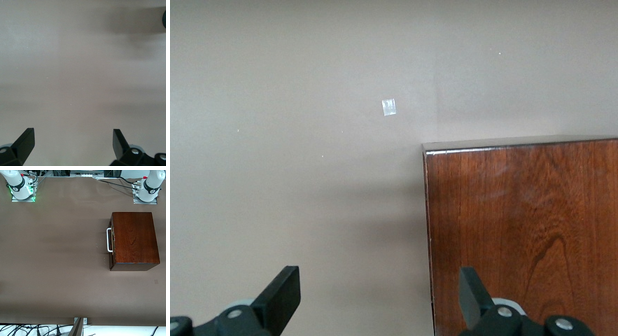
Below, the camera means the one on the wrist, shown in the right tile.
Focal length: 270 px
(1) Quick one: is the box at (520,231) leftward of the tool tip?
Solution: No.
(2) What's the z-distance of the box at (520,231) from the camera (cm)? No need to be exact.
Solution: 33
